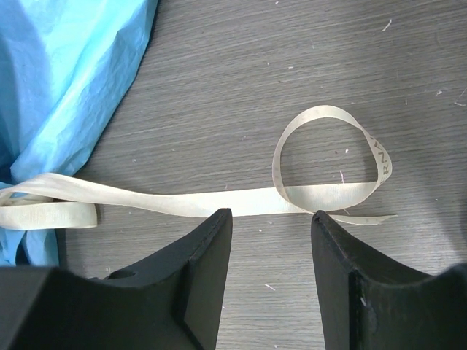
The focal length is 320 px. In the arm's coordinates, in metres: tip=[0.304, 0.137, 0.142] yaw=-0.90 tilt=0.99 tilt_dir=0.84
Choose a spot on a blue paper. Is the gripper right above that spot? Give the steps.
Blue paper: at (57, 49)
Spot straight below the gripper: (308, 213)
Offset right in the image ≈ -0.219 m
Offset up in the image ≈ 0.150 m
Image right, in the arm's axes = (cos(yaw), sin(yaw)) = (cos(-0.90), sin(-0.90)) = (0.622, -0.783)
Image up, in the arm's axes = (-sin(yaw), cos(yaw)) = (0.783, 0.622)
Move = offset right × image right + offset up × image up = -0.219 × (0.622, -0.783) + 0.150 × (0.783, 0.622) = (-0.019, 0.265) m
New position = tip + move = (0.304, 0.137) + (-0.019, 0.265) = (0.285, 0.402) m
Distance to move = √((-0.019)² + 0.265²) = 0.266 m
Lined up (within 0.02 m)? 0.266 ≥ 0.02, so no
